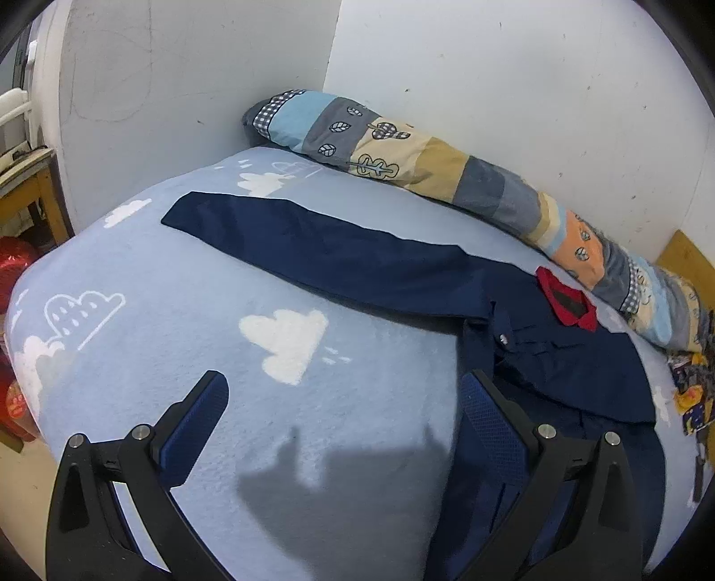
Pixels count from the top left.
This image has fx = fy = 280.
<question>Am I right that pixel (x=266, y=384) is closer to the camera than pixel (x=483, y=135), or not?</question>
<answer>yes</answer>
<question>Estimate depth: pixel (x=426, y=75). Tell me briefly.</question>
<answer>Measured from the camera, pixel (x=426, y=75) is 79 centimetres away.</answer>
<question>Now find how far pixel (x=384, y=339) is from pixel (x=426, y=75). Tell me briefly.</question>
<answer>The vector from pixel (x=426, y=75) to pixel (x=384, y=339) has a length of 106 centimetres.</answer>
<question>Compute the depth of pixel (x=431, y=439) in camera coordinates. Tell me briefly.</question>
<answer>Looking through the camera, pixel (x=431, y=439) is about 21 centimetres away.</answer>
